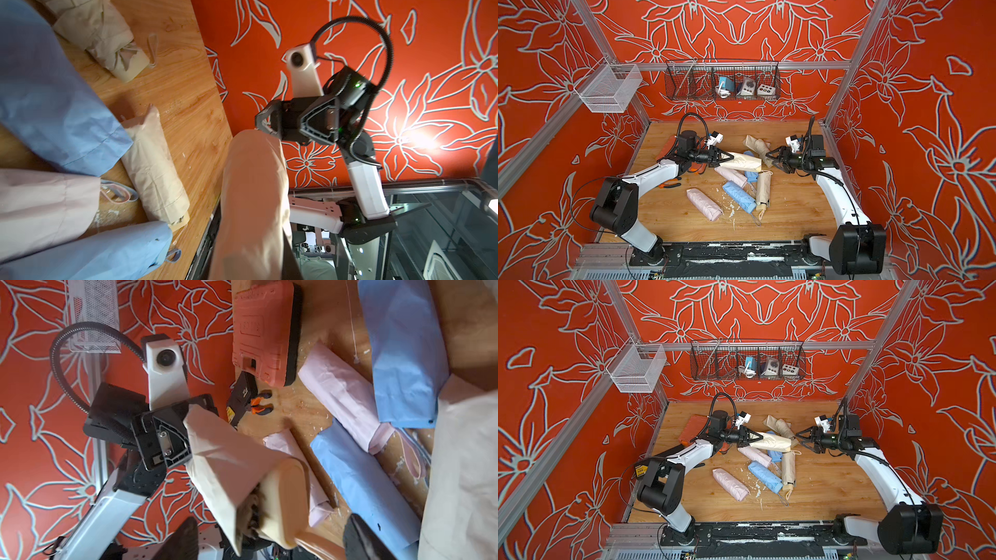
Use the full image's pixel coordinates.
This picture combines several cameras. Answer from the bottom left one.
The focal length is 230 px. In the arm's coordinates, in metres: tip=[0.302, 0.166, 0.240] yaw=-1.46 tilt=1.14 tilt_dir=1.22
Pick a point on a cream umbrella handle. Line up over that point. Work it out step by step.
Cream umbrella handle: at (286, 498)
Where the gripper would land: (479, 464)
Error right in the picture ≈ -0.032 m
Error up in the picture ≈ -0.007 m
Picture right, in the arm's axes = (cos(yaw), sin(yaw)) = (cos(-1.46), sin(-1.46)) = (0.111, -0.994)
Picture up, in the arm's axes = (-sin(yaw), cos(yaw)) = (0.994, 0.111)
Move = error right × picture right + error up × picture up = -0.032 × (0.111, -0.994) + (-0.007) × (0.994, 0.111) = (-0.011, 0.031) m
New position = tip + move = (0.302, 0.166) + (-0.011, 0.031) = (0.291, 0.197) m
Distance to move = √((-0.011)² + 0.031²) = 0.033 m
Lined up before moving (within 0.02 m)? 0.033 ≥ 0.02, so no
